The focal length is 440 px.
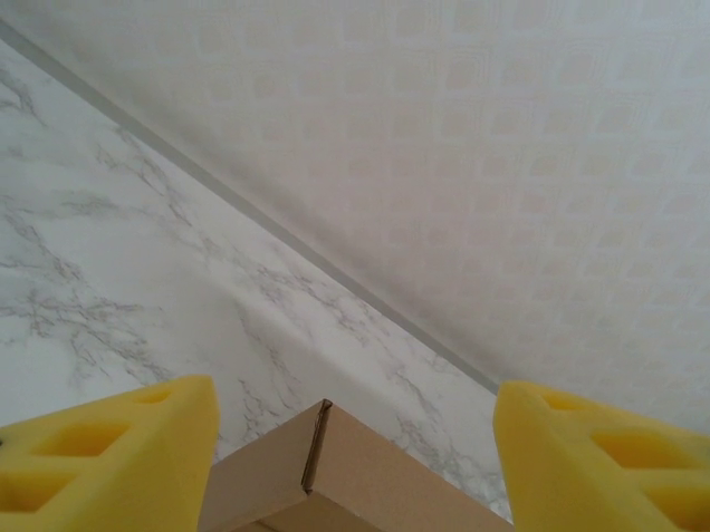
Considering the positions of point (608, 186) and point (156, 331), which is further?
point (608, 186)

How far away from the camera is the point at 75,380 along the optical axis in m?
0.30

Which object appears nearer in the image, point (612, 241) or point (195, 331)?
point (195, 331)

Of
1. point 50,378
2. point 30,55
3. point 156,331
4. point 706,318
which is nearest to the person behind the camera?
point 50,378

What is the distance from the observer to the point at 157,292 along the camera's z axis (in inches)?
15.02

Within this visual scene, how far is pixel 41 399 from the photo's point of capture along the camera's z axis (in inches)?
11.29

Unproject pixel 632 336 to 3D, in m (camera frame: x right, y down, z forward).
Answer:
(0.375, 0.095, 0.586)

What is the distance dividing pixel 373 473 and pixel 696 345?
0.56m

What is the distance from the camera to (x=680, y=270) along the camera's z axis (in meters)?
0.50

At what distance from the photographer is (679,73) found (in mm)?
363

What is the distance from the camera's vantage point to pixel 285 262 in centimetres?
50.6

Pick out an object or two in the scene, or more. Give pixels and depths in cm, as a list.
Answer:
- back wall (500, 166): 44.9 cm

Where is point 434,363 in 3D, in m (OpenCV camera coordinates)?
(0.110, 0.133, 0.601)

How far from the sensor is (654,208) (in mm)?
450

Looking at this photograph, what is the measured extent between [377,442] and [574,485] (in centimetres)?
19.8

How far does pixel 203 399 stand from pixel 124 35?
0.46 m

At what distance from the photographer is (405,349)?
22.62 inches

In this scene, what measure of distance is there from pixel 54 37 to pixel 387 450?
0.50 meters
